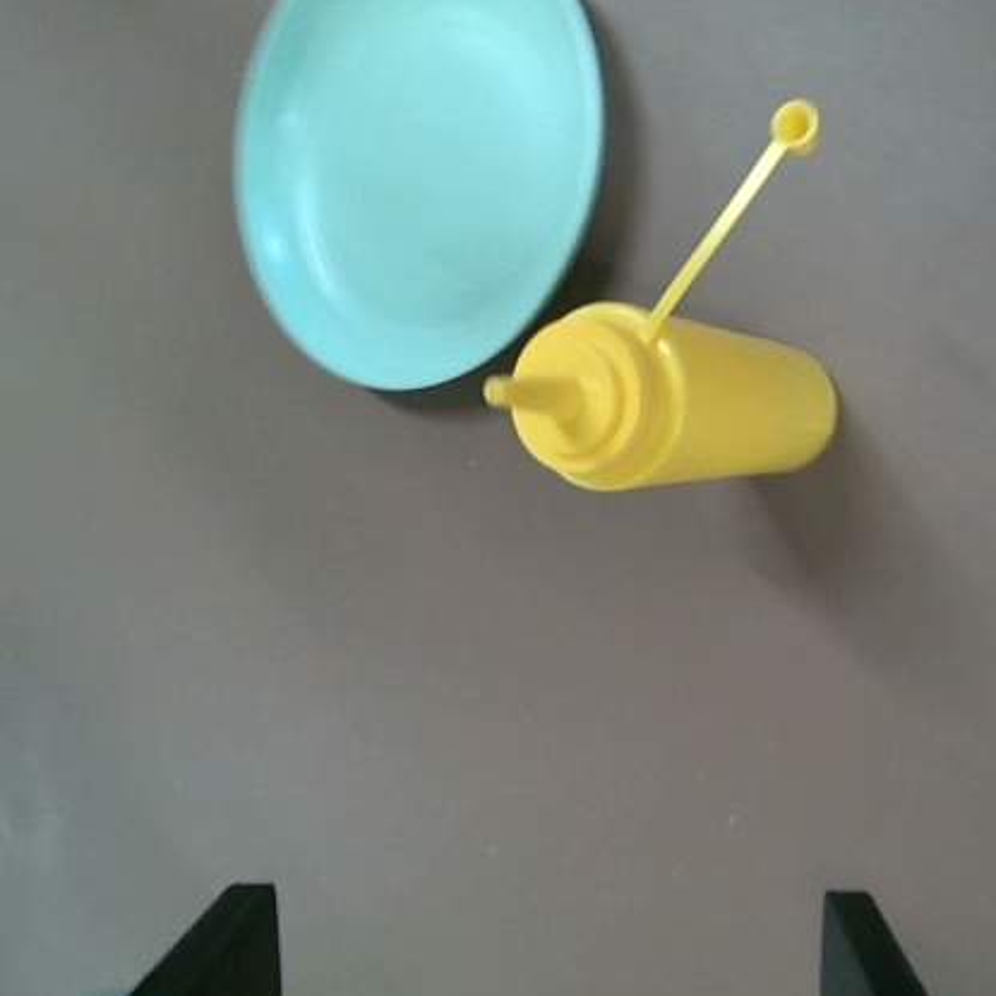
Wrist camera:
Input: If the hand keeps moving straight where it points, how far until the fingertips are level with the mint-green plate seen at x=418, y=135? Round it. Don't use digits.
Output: twenty-eight centimetres
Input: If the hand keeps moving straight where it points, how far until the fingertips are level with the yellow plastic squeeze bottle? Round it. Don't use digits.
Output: seven centimetres
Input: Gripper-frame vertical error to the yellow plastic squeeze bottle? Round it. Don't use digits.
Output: up by nine centimetres
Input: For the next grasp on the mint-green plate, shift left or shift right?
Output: left
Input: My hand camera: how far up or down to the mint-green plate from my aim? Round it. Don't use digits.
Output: up by twenty-two centimetres
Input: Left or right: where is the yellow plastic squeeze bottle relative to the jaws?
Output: right
